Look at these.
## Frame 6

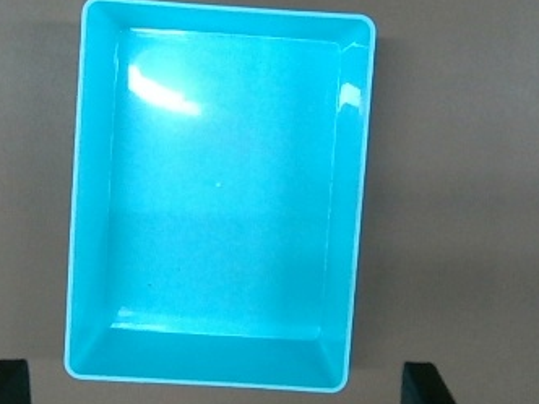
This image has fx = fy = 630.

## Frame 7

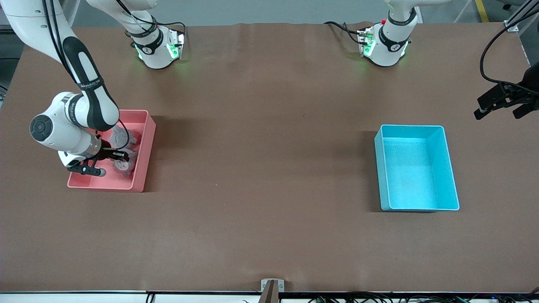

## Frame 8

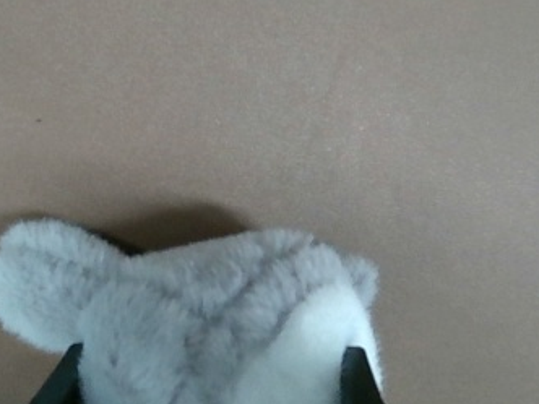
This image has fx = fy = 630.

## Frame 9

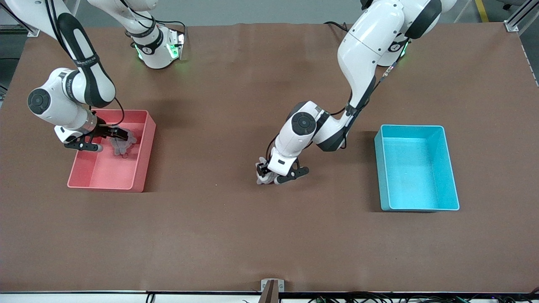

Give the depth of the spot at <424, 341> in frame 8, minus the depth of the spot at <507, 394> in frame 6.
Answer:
-17.6 inches
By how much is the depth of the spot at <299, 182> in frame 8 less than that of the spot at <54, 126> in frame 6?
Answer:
16.3 inches
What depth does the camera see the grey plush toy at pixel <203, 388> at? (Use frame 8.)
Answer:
~5.4 inches
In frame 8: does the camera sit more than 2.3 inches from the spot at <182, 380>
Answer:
Yes
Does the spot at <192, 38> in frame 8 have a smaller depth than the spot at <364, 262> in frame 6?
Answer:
Yes
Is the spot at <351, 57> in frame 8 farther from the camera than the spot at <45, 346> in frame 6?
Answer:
No
